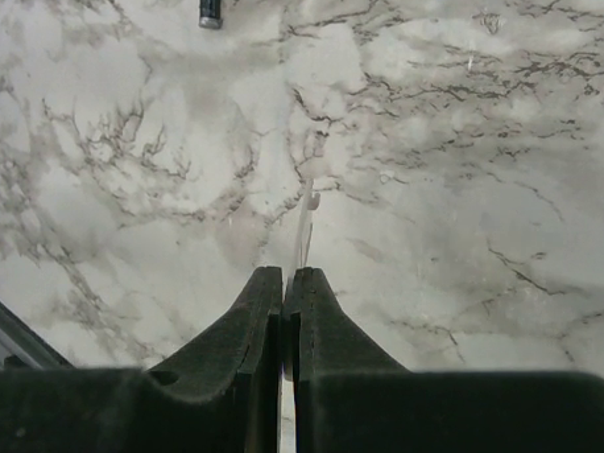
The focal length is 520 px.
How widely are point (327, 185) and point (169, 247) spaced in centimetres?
13.4

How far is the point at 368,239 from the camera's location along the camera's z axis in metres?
0.220

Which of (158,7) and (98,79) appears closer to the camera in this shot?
(158,7)

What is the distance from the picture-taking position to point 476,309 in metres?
0.191

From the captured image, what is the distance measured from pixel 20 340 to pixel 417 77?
50.2 centimetres

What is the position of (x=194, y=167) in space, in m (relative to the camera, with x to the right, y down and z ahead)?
(-0.061, -0.034, 0.294)

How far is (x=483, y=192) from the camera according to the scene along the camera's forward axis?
183 mm

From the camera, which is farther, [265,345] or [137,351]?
[137,351]

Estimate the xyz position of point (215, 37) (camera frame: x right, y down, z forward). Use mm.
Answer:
(-45, -98, 266)

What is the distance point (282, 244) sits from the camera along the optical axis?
10.03 inches

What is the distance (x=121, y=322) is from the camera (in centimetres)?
37.7

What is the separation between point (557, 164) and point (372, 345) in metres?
0.112

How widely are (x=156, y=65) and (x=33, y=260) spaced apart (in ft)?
0.870

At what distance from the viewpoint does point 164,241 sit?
0.326m

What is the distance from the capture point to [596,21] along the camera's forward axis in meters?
0.151

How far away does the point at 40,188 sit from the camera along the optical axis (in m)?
0.442

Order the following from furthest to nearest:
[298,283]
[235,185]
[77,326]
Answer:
1. [77,326]
2. [235,185]
3. [298,283]

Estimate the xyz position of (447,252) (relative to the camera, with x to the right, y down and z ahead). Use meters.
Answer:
(0.055, 0.010, 0.196)

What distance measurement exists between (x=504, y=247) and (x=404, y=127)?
5.9 cm

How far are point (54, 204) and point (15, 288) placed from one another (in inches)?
5.69

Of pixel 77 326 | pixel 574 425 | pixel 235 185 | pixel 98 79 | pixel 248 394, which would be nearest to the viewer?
pixel 574 425

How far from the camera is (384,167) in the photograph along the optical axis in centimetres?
20.9

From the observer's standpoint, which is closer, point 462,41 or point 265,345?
point 265,345
